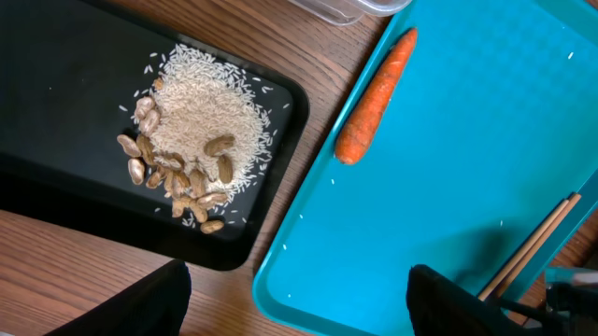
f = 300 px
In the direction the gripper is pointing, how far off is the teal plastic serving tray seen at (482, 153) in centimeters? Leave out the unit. 21.4
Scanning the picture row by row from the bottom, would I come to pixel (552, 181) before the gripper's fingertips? no
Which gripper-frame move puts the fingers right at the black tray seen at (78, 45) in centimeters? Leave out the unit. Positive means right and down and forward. [-18.1, -5.5, 19.4]
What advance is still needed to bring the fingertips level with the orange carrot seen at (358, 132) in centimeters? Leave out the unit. 18.4
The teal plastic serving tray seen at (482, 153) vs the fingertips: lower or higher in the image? higher
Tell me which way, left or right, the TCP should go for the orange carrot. right
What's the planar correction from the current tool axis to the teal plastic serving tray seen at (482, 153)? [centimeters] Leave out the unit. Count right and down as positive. [18.7, 4.9]
